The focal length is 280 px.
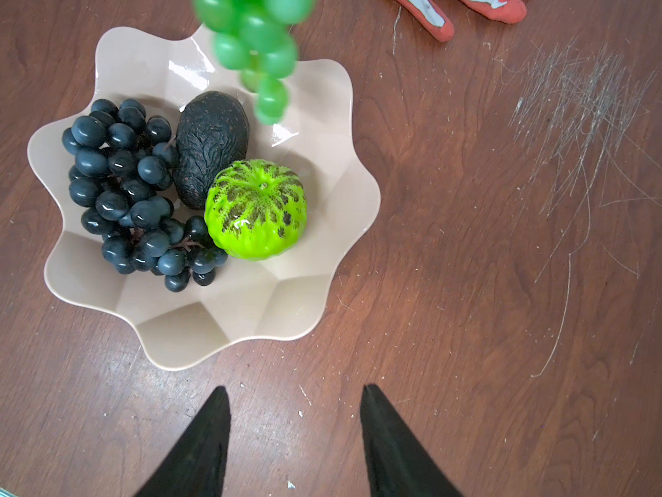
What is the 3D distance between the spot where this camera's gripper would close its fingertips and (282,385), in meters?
0.169

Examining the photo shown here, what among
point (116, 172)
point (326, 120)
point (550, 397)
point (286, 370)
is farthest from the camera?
point (550, 397)

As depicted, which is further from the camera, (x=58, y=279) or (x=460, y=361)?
(x=460, y=361)

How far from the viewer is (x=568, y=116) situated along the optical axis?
0.310m

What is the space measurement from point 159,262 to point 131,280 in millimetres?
50

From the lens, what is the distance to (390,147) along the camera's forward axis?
0.282 m

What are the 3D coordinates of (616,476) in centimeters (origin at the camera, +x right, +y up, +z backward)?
(25.3, -19.0, -28.2)

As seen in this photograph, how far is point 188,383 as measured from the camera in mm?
238

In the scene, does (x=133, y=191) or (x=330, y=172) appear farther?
(x=330, y=172)

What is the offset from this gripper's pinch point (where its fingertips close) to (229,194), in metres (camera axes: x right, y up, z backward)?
(-0.057, 0.083, -0.081)

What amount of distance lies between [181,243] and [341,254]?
0.396 ft

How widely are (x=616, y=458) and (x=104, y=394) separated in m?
0.463

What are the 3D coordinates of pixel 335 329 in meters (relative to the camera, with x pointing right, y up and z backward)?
(0.003, -0.069, -0.258)

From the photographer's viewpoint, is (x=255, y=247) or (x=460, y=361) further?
(x=460, y=361)

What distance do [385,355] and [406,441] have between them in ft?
0.650

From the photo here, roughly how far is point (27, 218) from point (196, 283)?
0.606 feet

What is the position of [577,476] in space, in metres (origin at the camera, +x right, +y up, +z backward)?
(0.218, -0.189, -0.277)

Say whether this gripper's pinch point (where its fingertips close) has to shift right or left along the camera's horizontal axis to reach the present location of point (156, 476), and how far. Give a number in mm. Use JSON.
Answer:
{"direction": "left", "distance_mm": 28}

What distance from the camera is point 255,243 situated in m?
0.181

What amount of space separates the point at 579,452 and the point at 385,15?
0.428m

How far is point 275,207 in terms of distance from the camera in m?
0.184

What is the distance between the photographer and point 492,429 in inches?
10.62

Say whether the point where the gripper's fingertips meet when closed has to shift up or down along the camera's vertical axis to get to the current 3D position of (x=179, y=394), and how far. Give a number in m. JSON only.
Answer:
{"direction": "down", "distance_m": 0.072}

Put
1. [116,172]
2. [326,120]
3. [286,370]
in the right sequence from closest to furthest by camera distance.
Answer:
[116,172]
[326,120]
[286,370]

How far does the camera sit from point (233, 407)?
24.1 cm

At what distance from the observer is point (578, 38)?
0.320 m

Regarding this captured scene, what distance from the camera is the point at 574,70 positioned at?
316 millimetres
